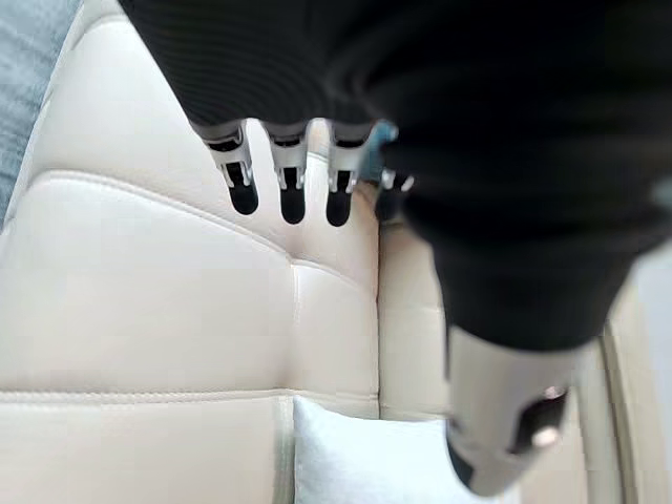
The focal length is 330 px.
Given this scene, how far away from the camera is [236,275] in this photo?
39.8cm

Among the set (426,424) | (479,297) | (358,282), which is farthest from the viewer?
(358,282)

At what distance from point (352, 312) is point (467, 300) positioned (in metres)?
0.546

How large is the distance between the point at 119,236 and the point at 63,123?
0.121 meters

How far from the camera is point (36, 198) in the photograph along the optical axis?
0.290 metres

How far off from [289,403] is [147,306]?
0.230 m

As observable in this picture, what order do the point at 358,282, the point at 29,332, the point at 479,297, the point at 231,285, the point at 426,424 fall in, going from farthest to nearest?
1. the point at 358,282
2. the point at 426,424
3. the point at 231,285
4. the point at 29,332
5. the point at 479,297

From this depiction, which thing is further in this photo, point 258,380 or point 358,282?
point 358,282

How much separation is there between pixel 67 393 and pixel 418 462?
1.309 ft

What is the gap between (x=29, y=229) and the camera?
0.924 feet

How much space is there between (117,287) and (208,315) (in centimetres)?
9.1

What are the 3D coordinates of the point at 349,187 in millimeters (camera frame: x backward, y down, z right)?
(-172, -44, 4)

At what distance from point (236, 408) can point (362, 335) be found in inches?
11.39

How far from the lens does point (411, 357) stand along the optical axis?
0.669 metres

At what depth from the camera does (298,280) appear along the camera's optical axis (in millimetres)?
489

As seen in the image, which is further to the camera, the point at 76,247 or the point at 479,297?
the point at 76,247

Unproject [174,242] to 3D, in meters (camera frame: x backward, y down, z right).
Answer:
(-0.342, -0.030, -0.172)

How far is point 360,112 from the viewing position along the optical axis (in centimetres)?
7.8

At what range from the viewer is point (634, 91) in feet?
0.129

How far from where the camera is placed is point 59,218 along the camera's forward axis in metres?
0.289

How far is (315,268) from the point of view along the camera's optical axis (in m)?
0.525

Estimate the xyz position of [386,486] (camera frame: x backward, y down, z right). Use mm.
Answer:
(-411, 266, 55)

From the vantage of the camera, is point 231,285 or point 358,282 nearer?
point 231,285
